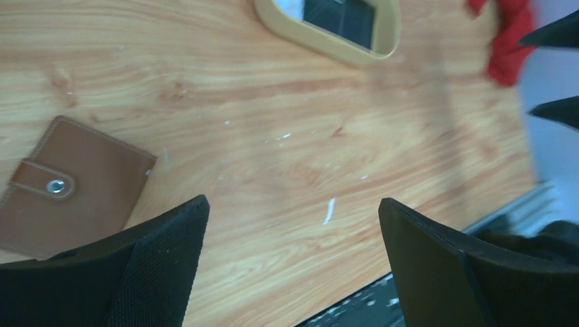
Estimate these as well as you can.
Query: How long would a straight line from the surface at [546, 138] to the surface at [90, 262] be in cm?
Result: around 84.8 cm
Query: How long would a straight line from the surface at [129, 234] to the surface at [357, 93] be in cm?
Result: around 35.3 cm
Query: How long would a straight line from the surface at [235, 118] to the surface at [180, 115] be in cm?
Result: around 5.5 cm
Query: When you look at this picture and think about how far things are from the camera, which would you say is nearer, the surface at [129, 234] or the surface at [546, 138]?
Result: the surface at [129, 234]
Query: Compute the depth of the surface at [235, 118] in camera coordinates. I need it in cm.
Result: around 31.3 cm
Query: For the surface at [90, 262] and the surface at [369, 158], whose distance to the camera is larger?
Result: the surface at [369, 158]
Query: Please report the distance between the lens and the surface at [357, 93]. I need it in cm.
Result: around 39.7 cm
